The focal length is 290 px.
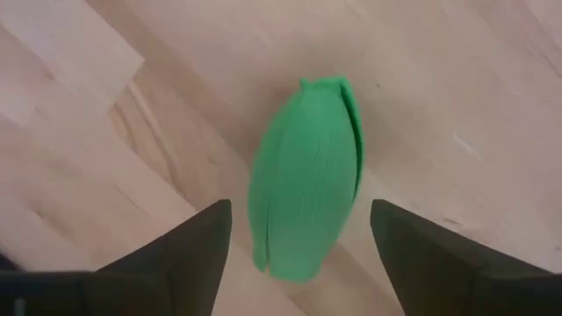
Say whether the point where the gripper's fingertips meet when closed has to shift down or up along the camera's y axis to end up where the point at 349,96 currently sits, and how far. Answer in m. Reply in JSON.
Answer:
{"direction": "up", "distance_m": 0.046}

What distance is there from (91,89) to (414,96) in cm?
17.3

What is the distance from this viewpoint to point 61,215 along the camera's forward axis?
0.634 feet

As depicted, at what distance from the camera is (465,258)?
0.063 meters

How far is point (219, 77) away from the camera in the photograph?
0.146 metres

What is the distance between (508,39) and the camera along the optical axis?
0.121 meters

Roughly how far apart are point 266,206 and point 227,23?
0.090 metres

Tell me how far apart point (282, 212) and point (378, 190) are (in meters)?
0.061

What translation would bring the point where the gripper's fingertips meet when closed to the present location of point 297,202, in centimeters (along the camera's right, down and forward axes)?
(-0.3, -0.1, 0.7)

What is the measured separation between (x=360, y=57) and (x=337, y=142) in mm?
47

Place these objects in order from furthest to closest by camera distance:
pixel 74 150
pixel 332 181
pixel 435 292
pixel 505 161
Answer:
pixel 74 150
pixel 505 161
pixel 332 181
pixel 435 292

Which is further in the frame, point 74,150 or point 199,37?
point 74,150

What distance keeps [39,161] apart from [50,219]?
1.68 inches

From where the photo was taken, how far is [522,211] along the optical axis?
5.61 inches

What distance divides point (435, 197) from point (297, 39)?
106 mm

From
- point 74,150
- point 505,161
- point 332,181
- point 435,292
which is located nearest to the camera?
point 435,292

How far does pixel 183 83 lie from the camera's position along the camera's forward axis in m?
0.150

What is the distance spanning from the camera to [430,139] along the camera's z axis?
5.46 inches

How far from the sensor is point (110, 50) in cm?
15.2

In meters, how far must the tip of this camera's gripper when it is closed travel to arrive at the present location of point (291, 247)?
0.024

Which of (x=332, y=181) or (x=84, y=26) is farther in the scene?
(x=84, y=26)

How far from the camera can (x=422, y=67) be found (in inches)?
5.11

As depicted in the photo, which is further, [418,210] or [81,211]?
[81,211]

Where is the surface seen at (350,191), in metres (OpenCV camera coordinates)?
(0.032, 0.014, 0.125)

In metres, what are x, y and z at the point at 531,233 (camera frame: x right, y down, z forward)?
(0.131, 0.038, 0.145)

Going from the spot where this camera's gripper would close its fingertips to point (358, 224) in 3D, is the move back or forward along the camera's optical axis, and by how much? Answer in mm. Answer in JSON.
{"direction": "forward", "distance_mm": 49}

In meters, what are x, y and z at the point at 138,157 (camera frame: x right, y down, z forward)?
(-0.084, -0.001, 0.169)
